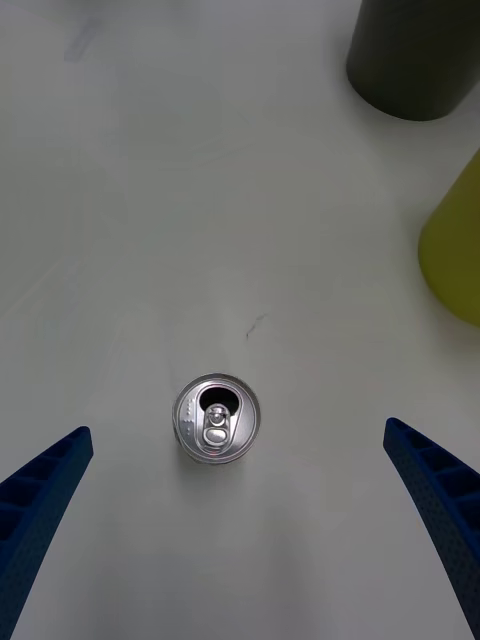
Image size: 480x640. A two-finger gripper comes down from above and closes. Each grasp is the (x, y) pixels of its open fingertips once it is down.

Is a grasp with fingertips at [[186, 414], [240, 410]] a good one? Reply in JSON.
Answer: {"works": false, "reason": "too_narrow"}

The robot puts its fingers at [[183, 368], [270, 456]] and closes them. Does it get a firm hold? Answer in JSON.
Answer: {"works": true}

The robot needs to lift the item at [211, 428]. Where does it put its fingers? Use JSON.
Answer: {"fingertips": [[163, 397], [265, 446]]}

